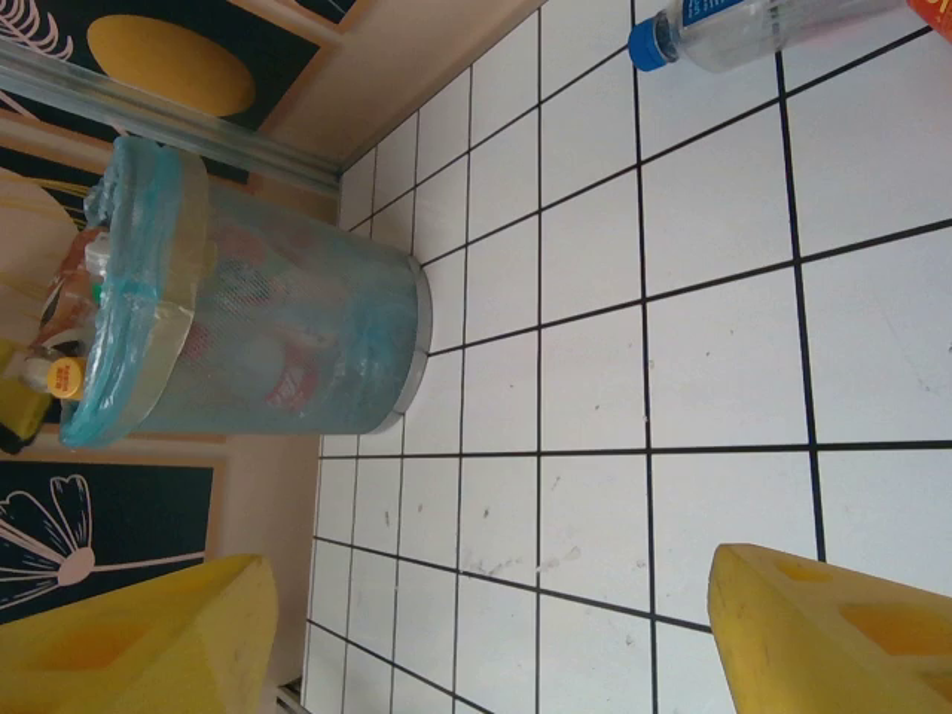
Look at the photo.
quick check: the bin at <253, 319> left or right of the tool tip left
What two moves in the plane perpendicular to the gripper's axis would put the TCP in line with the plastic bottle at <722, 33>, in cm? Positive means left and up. -13.6, 9.3
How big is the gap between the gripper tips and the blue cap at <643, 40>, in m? 0.383
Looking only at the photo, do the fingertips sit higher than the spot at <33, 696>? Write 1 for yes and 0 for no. 1
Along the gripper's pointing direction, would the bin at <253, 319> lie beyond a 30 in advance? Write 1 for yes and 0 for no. 0
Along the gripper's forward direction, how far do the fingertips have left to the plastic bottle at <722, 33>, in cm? 31.1
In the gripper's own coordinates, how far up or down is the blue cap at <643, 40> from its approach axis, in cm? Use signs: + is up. 9.1
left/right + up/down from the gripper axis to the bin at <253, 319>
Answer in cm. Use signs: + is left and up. 18.4, -10.8
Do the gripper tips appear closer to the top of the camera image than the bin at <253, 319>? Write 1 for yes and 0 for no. 0
